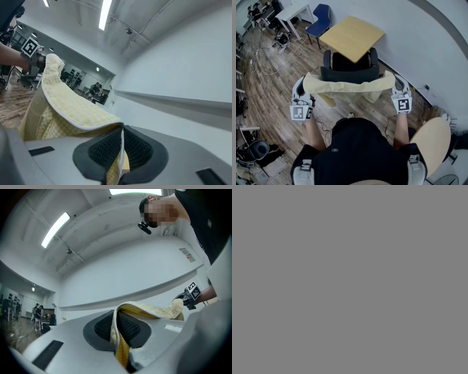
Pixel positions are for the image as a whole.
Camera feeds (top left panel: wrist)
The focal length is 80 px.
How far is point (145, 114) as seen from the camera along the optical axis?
1108 millimetres

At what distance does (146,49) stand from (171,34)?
916 mm

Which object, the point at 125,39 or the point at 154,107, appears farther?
the point at 125,39

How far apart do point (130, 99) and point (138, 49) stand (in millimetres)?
1965

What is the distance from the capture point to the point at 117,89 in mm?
2814

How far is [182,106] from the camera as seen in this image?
61.1 centimetres

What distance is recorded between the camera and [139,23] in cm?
166.7

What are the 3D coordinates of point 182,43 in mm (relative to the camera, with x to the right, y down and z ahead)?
(931, -696, 729)

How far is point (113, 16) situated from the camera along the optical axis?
1595mm

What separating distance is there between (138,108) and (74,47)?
3.51 m

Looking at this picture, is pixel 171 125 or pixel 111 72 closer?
pixel 171 125

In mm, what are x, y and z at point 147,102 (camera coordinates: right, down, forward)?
(512, 170, 1208)

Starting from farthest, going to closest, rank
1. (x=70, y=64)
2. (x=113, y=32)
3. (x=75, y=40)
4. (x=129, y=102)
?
(x=70, y=64)
(x=75, y=40)
(x=113, y=32)
(x=129, y=102)

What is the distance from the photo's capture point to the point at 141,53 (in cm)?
225.6

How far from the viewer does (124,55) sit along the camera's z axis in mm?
3438

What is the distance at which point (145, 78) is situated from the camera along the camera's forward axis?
4.424 feet

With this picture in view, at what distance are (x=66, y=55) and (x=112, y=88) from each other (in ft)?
14.13
